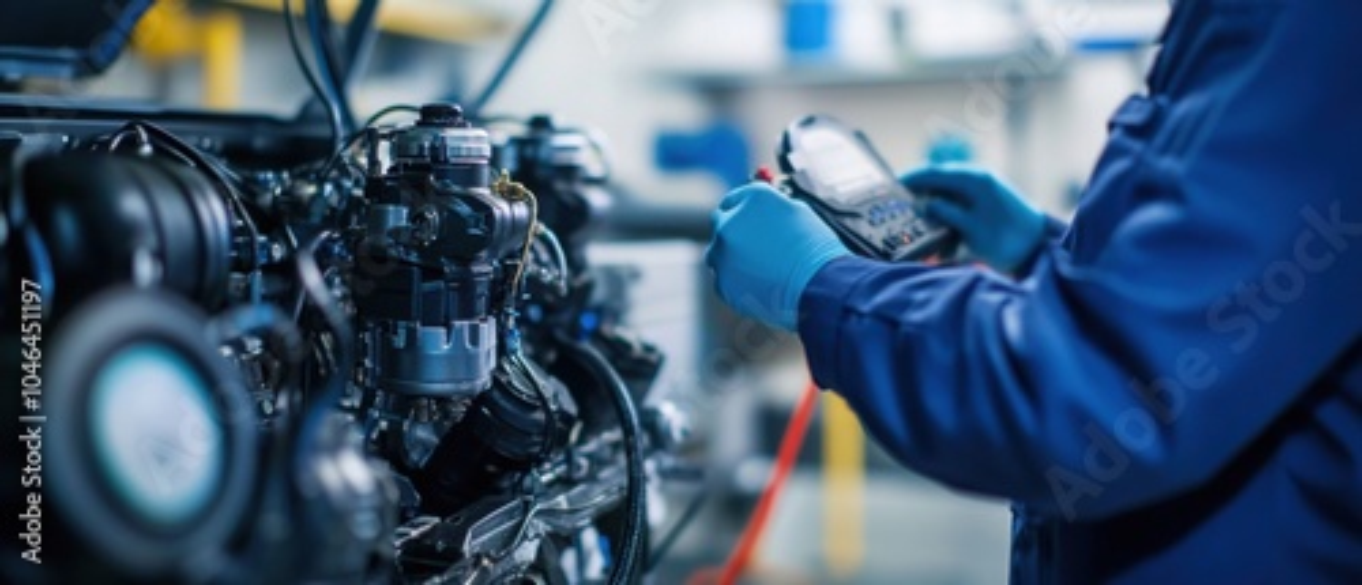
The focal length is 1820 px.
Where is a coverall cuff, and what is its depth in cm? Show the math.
Location: (829, 314)
Opposite edges: (815, 382), (845, 257)
Size in pixels = √((845 − 815)² + (382 − 257)²) = 129 px
Real size ≈ 9.1 cm
Depth = focal length × real size / size in pixels = 1820 × 9.1 / 129 = 128.4 cm
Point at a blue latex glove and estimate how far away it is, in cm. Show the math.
Location: (766, 251)
Opposite edges: (761, 183), (774, 325)
Size in pixels = √((774 − 761)² + (325 − 183)²) = 143 px
Real size ≈ 11.0 cm
Depth = focal length × real size / size in pixels = 1820 × 11.0 / 143 = 140.0 cm
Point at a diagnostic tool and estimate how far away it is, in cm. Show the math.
Location: (859, 191)
Opposite edges: (785, 129), (946, 257)
Size in pixels = √((946 − 785)² + (257 − 129)²) = 206 px
Real size ≈ 17.6 cm
Depth = focal length × real size / size in pixels = 1820 × 17.6 / 206 = 155.5 cm
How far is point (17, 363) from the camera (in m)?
1.048
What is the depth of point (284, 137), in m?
1.596
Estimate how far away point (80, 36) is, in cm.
166.5
